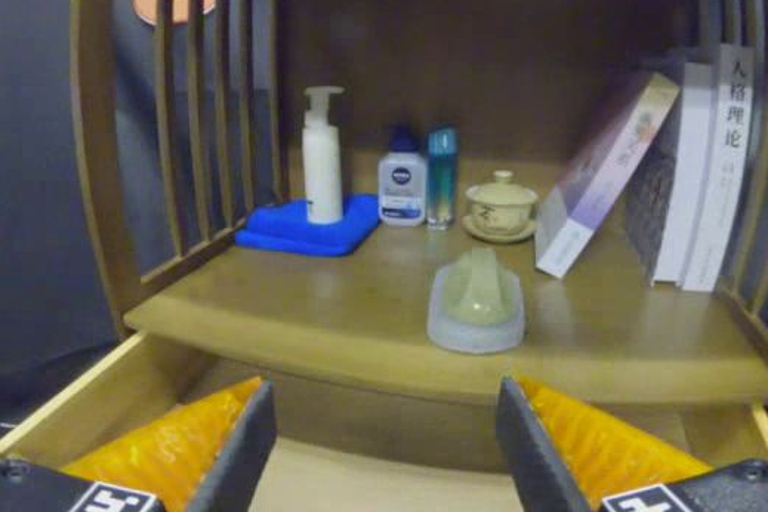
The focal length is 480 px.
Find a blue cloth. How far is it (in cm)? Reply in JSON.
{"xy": [275, 231], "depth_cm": 52.8}
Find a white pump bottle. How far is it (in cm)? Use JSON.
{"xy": [321, 135], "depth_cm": 54.9}
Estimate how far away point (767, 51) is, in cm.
29.1
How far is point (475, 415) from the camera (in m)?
0.405
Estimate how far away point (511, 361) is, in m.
0.319
